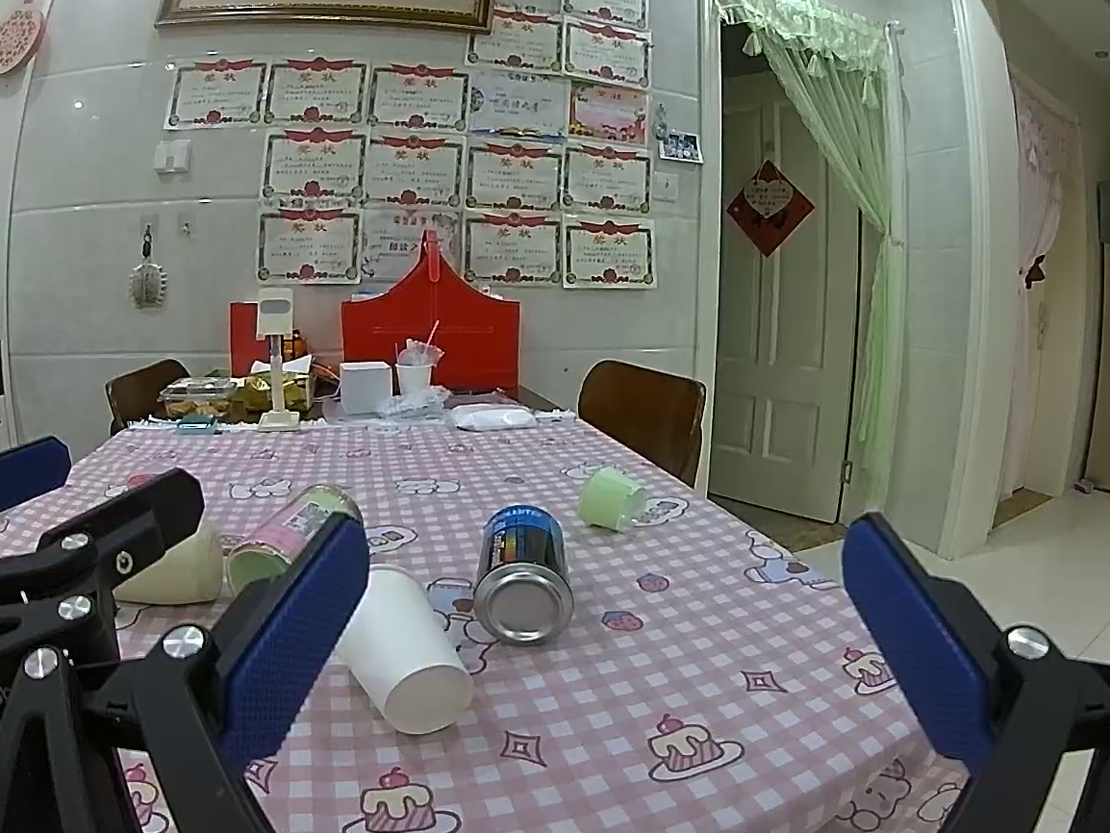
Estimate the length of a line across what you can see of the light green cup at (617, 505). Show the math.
True size ≈ 5.7 cm
Opposite edges: (585, 486), (635, 516)
Apparent size = √((635 - 585)² + (516 - 486)²) = 58 px
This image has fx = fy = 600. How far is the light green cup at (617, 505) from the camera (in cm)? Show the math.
Depth = focal length · true size / apparent size = 600 · 5.7 / 58 = 59.0 cm
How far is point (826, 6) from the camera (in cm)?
187.3
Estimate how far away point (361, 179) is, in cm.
138.8
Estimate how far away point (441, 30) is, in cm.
141.5
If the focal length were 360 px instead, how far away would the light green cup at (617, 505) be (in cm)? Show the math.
Depth = focal length · true size / apparent size = 360 · 5.7 / 58 = 35.4 cm
